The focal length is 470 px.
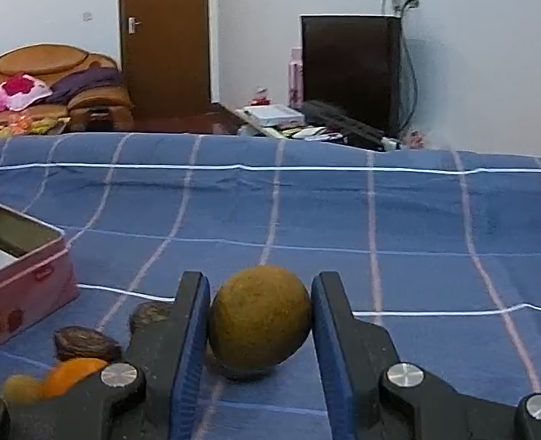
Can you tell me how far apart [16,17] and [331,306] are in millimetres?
4513

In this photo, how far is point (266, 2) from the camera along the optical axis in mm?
2941

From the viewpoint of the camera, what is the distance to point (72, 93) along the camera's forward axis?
3245 millimetres

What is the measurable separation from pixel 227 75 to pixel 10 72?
196.2 cm

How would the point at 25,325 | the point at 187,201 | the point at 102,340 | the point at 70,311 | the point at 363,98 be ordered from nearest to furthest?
the point at 102,340, the point at 25,325, the point at 70,311, the point at 187,201, the point at 363,98

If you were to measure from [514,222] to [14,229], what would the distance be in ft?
1.458

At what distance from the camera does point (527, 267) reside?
1.144ft

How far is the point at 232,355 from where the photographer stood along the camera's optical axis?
0.365 feet

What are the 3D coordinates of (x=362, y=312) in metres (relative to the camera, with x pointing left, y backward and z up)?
(-0.062, -0.310, -0.064)

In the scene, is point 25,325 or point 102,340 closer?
point 102,340

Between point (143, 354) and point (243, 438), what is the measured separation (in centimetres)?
15.0

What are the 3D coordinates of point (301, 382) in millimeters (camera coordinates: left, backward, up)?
(-18, -250, -91)

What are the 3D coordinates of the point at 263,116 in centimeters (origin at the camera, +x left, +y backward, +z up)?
(3.2, -223.4, 50.1)

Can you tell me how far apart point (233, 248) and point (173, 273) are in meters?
0.062

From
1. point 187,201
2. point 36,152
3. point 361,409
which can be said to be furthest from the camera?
point 36,152

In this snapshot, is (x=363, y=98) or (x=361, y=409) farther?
(x=363, y=98)

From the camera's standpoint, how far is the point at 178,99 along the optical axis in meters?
4.393

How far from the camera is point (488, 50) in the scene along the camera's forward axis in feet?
4.213

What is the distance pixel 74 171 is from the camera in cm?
48.5

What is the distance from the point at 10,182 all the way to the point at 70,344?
354 mm

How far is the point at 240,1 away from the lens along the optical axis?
346.0cm

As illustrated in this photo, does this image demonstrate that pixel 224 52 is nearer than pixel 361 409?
No

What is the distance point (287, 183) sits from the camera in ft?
1.452
